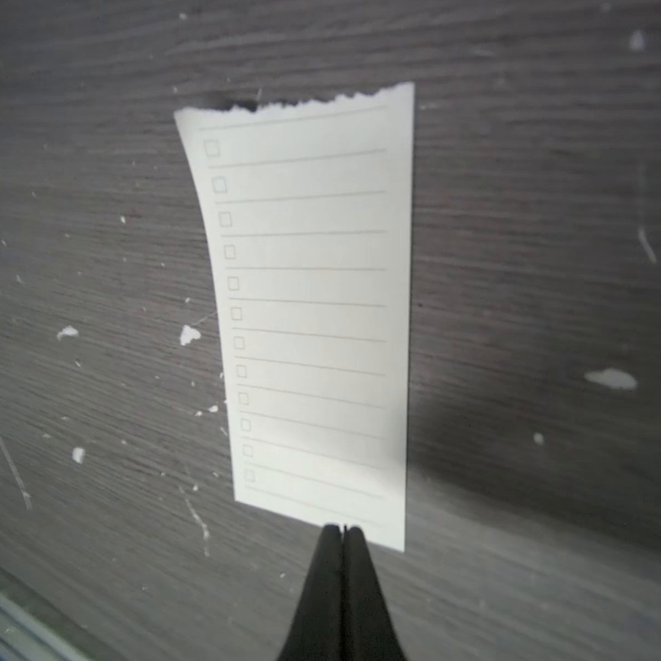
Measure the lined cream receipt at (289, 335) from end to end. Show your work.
Actual size ≈ 12.9 cm
Endpoints: (286, 515), (294, 106)
Size in the image = √((294 − 286)² + (515 − 106)²) = 409 px
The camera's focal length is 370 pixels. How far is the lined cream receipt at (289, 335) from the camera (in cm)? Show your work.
Depth = focal length × actual size / size in the image = 370 × 12.9 / 409 = 11.7 cm
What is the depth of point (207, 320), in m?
0.14
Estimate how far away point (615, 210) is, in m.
0.08
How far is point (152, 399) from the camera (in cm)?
15.6
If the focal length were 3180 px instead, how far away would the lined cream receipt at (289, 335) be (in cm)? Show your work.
Depth = focal length × actual size / size in the image = 3180 × 12.9 / 409 = 100.3 cm
